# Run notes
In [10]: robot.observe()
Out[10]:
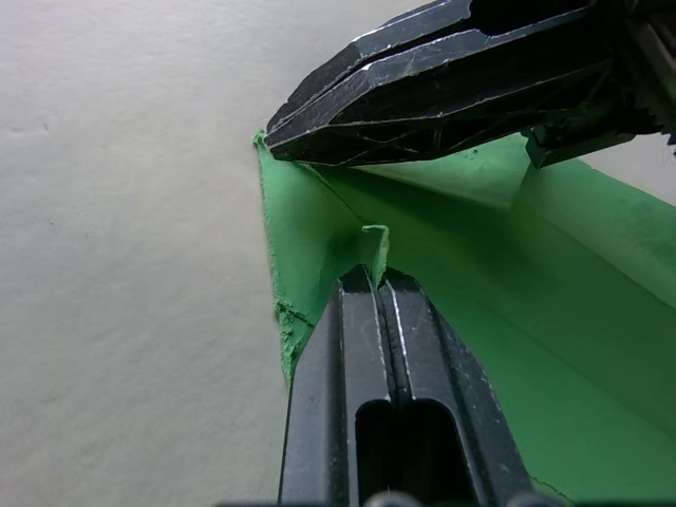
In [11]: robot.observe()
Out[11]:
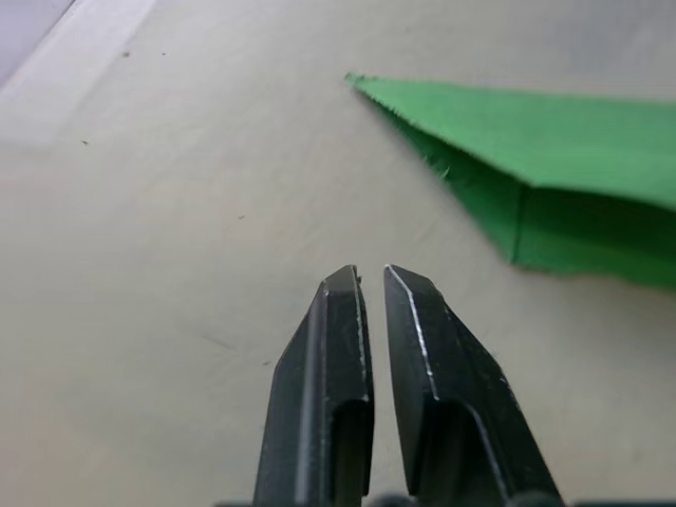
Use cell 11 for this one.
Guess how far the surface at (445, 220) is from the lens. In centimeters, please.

13.1 centimetres

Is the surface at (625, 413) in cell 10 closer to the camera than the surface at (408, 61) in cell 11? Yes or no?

Yes

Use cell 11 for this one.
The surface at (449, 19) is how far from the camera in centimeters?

16.7 centimetres

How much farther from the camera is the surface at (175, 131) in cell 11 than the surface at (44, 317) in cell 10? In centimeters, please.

9.2 centimetres

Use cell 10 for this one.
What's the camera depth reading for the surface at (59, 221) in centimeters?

9.1 centimetres

